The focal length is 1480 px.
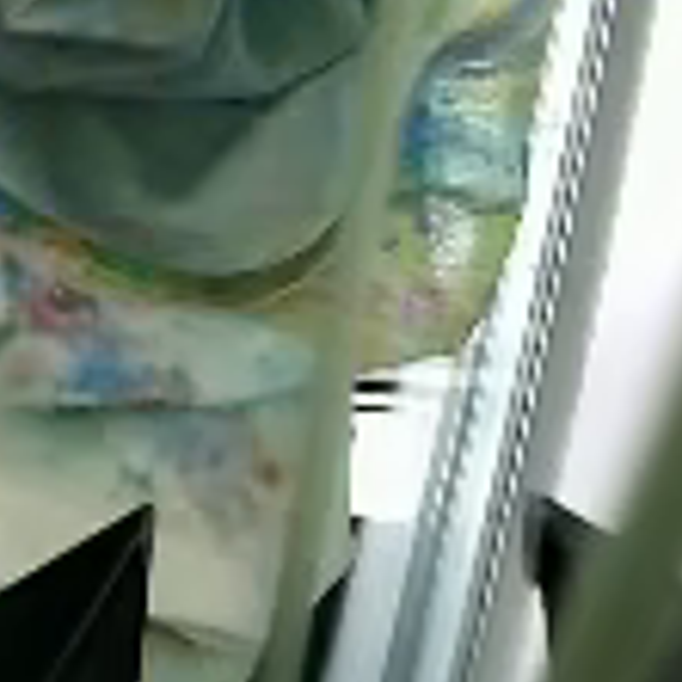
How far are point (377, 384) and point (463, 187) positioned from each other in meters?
0.05

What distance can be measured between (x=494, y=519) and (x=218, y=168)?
0.12 m

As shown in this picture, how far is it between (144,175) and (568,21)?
129mm

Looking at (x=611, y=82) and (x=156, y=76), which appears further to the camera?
(x=611, y=82)

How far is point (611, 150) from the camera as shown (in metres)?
0.35

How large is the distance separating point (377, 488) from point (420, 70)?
0.09 metres

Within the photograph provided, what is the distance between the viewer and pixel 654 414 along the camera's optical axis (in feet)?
1.16

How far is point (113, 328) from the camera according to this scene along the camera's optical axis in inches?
9.50

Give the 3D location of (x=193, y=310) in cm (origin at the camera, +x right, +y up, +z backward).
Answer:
(-2.5, 0.5, -25.3)

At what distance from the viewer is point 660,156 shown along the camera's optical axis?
356 mm

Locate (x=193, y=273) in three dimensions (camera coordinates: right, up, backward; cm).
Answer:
(-2.6, 1.2, -25.6)

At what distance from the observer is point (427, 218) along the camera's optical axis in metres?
0.29

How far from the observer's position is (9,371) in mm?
234

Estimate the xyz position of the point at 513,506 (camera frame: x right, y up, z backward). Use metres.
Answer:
(0.039, -0.038, -0.336)

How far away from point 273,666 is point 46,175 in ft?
0.34

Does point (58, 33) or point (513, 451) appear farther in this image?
point (513, 451)

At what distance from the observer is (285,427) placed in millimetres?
275

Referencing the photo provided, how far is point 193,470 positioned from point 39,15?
83mm

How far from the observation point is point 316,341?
26.9 centimetres

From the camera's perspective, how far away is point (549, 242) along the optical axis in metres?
0.34
